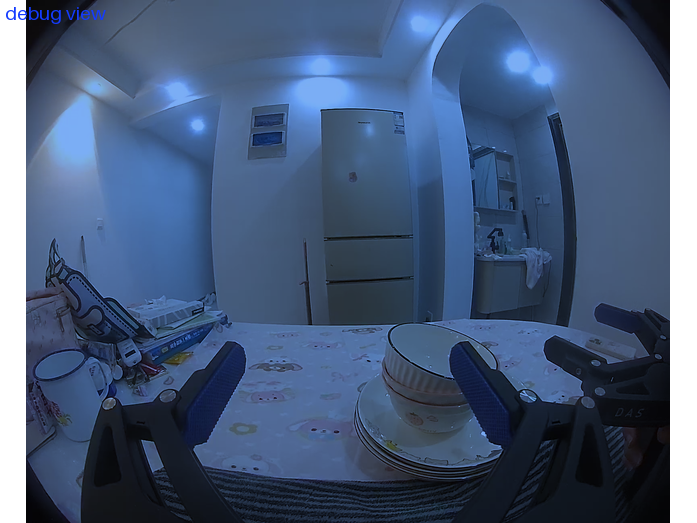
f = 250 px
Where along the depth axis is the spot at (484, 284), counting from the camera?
Around 160.0 cm.
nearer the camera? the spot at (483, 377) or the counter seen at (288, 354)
The spot at (483, 377).
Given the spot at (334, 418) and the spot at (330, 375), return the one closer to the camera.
The spot at (334, 418) is in front.
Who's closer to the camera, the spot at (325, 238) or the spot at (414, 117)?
The spot at (325, 238), by the look of it.
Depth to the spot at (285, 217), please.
About 181.2 cm from the camera.
